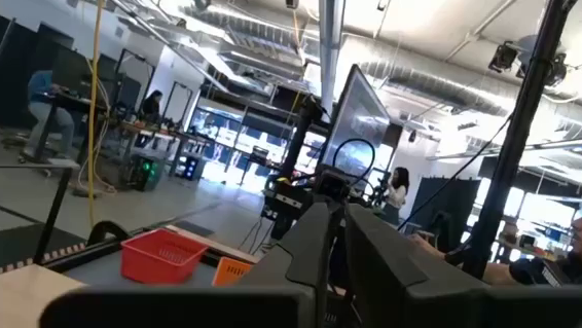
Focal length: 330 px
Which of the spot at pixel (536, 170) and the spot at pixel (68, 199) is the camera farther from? The spot at pixel (536, 170).
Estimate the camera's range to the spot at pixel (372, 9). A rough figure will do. 3.3 metres.
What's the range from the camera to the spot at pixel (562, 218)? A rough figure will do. 4.5 metres.
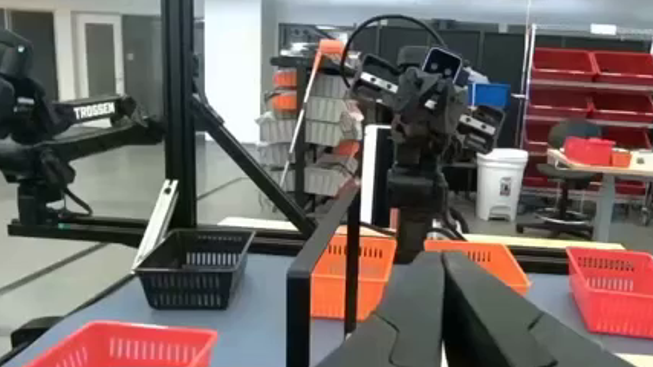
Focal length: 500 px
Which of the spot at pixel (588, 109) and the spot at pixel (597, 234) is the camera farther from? The spot at pixel (588, 109).
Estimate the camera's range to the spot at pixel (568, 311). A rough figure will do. 0.6 metres.
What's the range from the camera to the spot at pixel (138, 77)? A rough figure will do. 4.5 metres.
